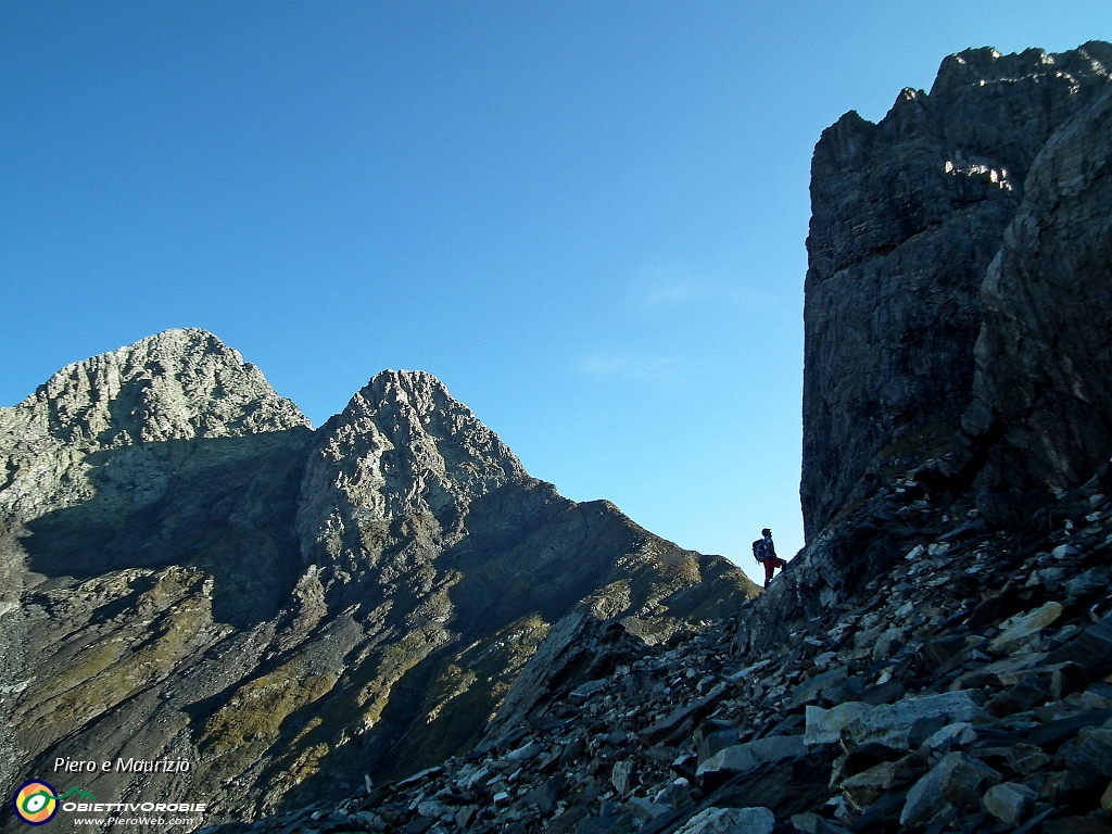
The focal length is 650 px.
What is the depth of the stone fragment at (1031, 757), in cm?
562.9
